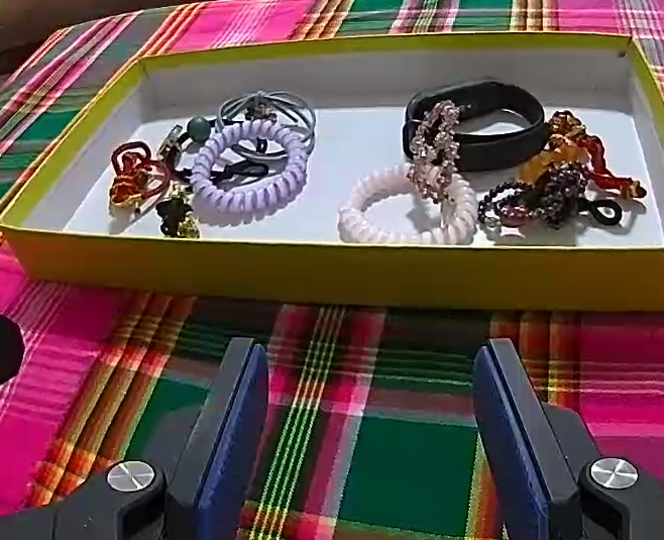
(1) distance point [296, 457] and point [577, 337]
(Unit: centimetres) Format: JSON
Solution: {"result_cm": 10}
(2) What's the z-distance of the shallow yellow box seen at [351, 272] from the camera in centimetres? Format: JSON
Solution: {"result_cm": 21}
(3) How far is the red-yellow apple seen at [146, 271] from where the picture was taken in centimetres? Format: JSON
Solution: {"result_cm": null}
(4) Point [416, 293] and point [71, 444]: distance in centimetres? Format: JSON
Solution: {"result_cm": 14}
